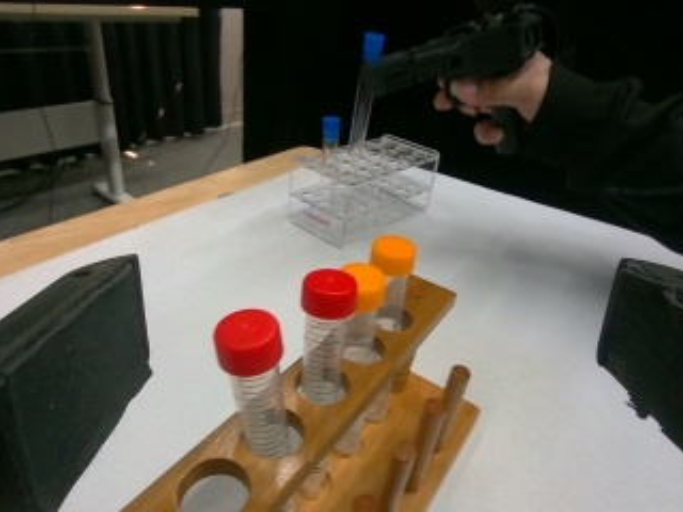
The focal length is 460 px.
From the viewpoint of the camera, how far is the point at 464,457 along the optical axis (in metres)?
0.27

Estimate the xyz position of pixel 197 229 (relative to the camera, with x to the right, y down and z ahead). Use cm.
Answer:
(-14.7, -2.7, 46.9)

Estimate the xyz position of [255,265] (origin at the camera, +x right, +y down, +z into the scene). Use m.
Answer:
(-0.079, 0.009, 0.421)

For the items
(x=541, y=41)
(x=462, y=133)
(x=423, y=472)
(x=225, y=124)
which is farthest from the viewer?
(x=225, y=124)

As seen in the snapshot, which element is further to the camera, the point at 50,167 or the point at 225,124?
the point at 225,124

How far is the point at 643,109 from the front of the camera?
14.52 inches

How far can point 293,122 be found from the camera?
5.157 feet

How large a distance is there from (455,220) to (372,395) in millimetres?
386

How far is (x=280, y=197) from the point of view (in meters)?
0.56

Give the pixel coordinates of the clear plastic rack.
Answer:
(363, 182)

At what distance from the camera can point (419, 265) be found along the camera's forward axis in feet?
1.48

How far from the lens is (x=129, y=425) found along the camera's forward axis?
26.1 cm

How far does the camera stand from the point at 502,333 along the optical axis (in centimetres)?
37.4

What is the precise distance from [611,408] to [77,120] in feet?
6.02

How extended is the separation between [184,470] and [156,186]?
2044 millimetres

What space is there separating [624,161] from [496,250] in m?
0.15

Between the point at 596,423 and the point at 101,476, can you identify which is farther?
the point at 596,423

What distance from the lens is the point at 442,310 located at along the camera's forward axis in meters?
0.25
